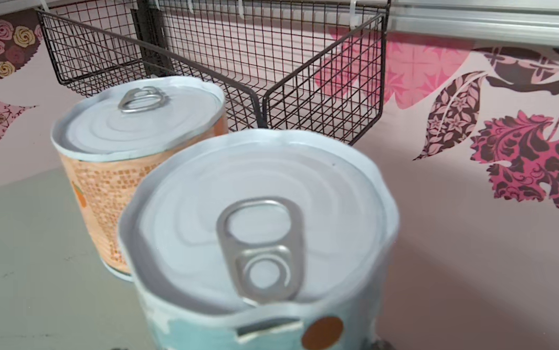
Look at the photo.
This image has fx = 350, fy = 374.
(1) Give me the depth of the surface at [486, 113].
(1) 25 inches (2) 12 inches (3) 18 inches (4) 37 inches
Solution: (2)
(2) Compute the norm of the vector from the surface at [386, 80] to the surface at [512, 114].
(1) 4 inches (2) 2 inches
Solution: (1)
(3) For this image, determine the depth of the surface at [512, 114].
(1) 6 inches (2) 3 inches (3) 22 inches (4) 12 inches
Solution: (4)
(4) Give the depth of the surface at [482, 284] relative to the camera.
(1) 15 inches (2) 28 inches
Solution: (1)
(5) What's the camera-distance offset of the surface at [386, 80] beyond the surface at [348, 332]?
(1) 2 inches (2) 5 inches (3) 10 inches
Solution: (3)
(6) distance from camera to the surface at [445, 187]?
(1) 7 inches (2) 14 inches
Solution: (2)
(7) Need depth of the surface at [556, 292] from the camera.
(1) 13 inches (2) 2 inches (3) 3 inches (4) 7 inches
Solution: (1)
